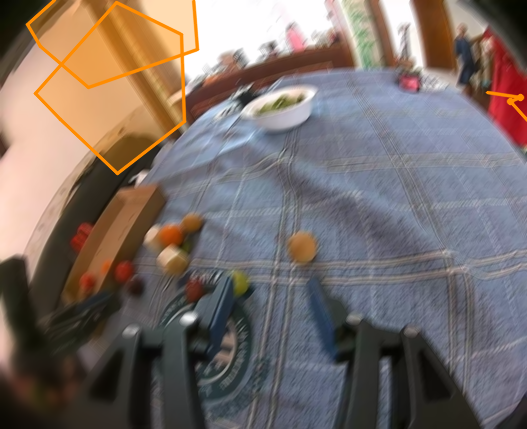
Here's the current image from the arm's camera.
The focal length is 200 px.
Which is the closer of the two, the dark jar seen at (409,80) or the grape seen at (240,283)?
the grape
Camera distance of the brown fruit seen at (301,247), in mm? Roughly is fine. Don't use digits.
one hundred seventy-one millimetres
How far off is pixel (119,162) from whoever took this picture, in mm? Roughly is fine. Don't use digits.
one thousand sixty-seven millimetres
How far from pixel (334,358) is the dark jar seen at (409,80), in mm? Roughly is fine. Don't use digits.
five hundred seventy-six millimetres
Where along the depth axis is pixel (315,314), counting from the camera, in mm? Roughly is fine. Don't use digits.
ninety-five millimetres
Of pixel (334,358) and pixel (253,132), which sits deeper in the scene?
pixel (253,132)
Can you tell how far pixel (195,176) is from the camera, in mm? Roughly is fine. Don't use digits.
three hundred sixty-three millimetres
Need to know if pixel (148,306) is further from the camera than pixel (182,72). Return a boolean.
false
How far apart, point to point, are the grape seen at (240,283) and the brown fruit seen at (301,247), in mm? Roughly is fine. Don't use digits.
sixty-three millimetres
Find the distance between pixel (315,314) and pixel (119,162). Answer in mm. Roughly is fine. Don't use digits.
one thousand five hundred seven millimetres
